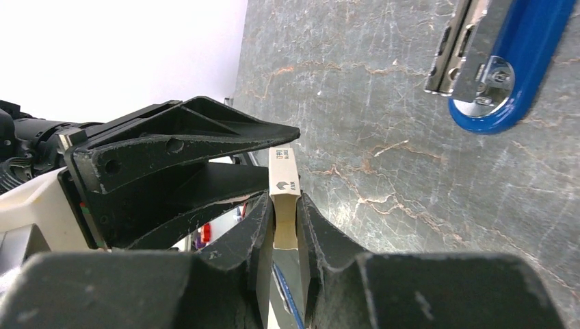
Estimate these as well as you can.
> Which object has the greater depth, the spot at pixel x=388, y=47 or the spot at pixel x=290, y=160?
The spot at pixel x=388, y=47 is the more distant one.
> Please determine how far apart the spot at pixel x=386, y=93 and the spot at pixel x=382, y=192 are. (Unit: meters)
About 0.070 metres.
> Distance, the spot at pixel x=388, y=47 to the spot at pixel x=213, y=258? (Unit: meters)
Around 0.194 metres.
